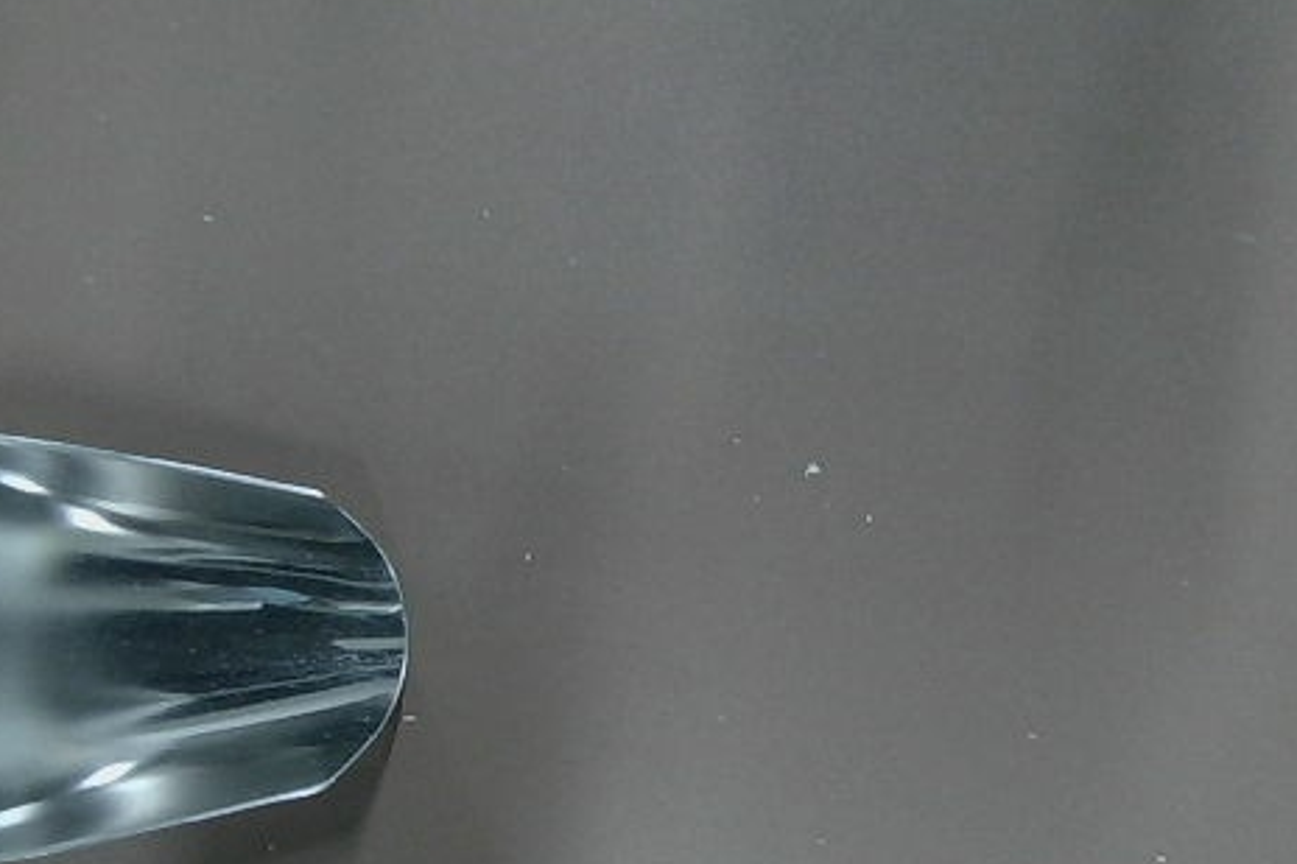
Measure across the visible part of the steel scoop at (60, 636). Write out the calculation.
Physical span ≈ 9.4 cm
Opposite edges: (60, 445), (60, 848)
Apparent span = 848 - 445 = 403 px
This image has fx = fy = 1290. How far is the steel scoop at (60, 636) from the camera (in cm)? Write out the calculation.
Distance from the camera = focal length × physical span / apparent span = 1290 × 9.4 / 403 = 30.1 cm
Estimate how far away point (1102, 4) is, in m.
0.30
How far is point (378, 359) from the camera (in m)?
0.32
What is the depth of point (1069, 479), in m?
0.30
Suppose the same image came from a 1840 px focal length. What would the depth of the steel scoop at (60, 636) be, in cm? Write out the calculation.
Distance from the camera = focal length × physical span / apparent span = 1840 × 9.4 / 403 = 42.9 cm
